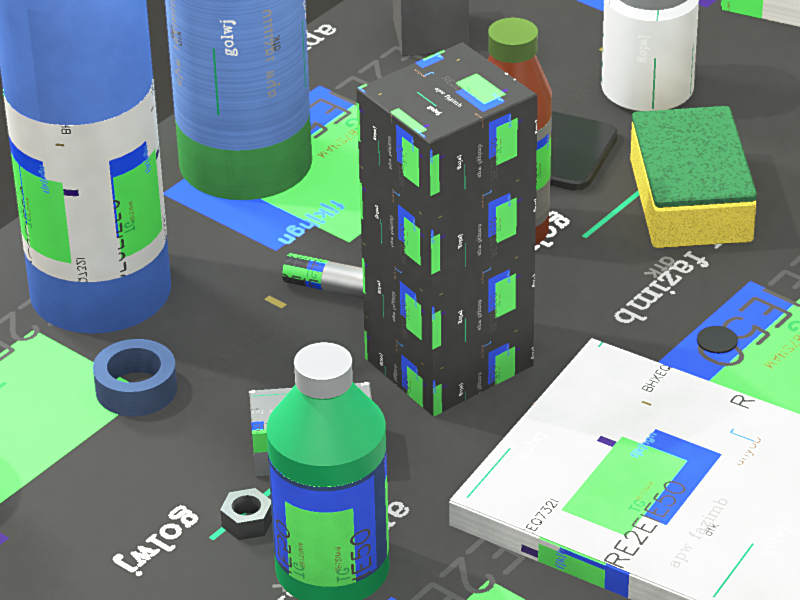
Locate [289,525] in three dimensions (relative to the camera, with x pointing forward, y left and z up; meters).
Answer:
(1.482, 0.059, -0.120)

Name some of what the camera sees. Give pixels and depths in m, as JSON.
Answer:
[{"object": "nut", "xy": [248, 522], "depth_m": 1.544}]

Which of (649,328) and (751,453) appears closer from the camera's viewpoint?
(751,453)

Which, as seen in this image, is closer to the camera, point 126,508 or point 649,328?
point 126,508

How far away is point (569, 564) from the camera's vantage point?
1.52 metres

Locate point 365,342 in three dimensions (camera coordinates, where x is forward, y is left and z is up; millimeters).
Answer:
(1662, 21, -25)

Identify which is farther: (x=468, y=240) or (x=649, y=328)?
(x=649, y=328)

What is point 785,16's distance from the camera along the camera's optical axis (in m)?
1.95

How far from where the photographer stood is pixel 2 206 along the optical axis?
122.70 inches

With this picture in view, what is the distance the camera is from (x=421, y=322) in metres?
1.59

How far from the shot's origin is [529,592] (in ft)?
4.97

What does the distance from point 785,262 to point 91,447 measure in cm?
45.2

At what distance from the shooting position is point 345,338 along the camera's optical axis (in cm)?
168.8

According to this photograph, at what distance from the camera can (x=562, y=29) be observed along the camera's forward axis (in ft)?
6.40

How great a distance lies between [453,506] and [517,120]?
0.22 m

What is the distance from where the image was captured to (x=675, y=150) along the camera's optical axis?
1769mm

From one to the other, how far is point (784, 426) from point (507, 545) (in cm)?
18.0

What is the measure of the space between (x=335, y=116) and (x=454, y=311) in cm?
31.8
